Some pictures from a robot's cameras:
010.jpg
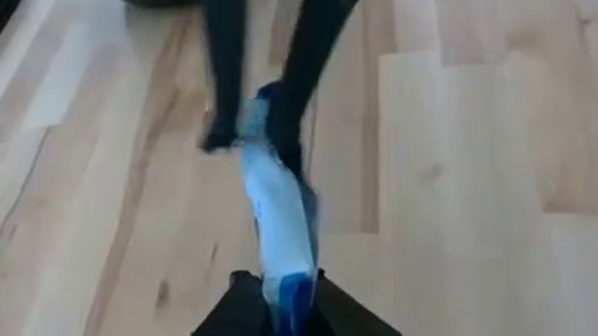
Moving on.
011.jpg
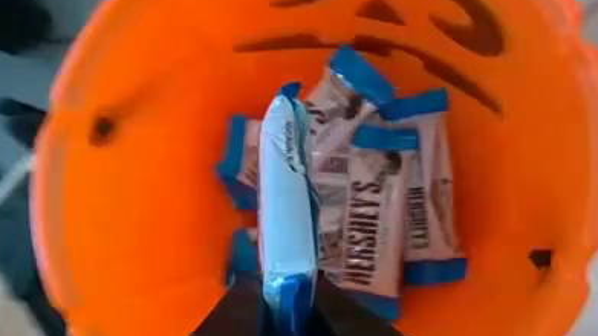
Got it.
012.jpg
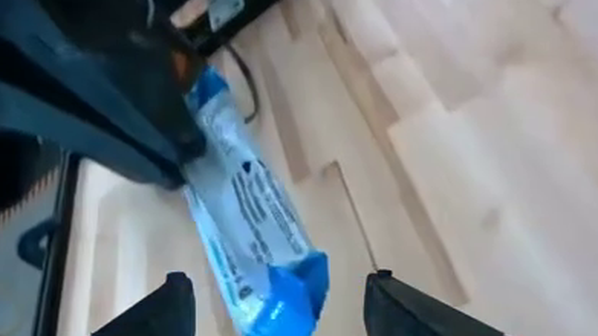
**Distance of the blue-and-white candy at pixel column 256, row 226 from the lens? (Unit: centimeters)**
Roughly 11.4 centimeters.

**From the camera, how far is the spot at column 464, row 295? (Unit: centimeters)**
Roughly 29.4 centimeters.

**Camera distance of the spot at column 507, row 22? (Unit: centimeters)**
Roughly 39.0 centimeters.

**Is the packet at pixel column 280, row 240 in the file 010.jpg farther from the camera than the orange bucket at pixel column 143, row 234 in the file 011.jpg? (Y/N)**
N.

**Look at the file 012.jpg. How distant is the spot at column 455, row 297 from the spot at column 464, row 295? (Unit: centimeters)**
Roughly 0.5 centimeters.

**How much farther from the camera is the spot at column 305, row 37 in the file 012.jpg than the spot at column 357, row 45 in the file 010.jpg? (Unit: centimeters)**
13.1 centimeters.

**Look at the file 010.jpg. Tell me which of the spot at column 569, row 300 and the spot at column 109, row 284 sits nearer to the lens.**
The spot at column 569, row 300.

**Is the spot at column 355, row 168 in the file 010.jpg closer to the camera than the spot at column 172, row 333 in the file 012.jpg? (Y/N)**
N.

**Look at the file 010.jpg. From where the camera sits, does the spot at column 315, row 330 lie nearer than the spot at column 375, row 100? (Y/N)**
Y.

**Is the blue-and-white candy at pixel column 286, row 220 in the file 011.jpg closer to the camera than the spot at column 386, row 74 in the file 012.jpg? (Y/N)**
Y.

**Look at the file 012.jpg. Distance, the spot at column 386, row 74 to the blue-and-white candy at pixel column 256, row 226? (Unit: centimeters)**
Roughly 34.0 centimeters.

